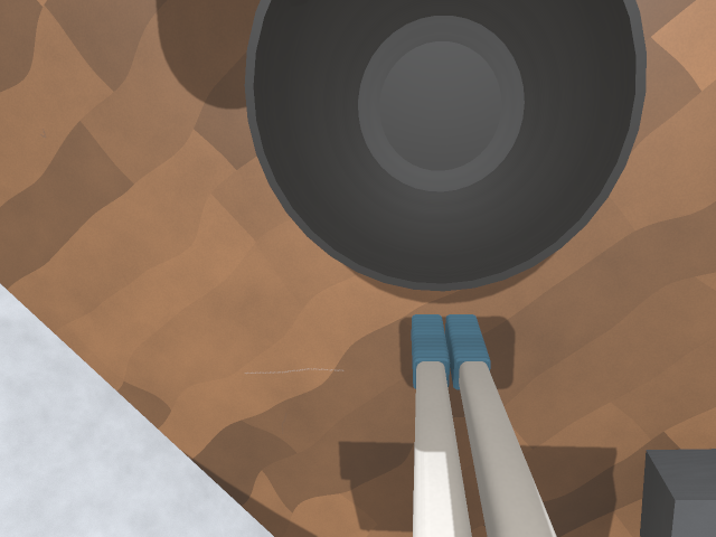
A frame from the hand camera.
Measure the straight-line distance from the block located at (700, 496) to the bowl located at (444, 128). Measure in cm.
20.0

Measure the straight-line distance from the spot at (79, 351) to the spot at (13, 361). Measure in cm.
33.4

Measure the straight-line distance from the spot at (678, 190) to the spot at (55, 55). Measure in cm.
27.6

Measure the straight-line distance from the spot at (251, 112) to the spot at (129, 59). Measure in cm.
9.0

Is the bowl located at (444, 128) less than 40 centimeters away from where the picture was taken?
yes

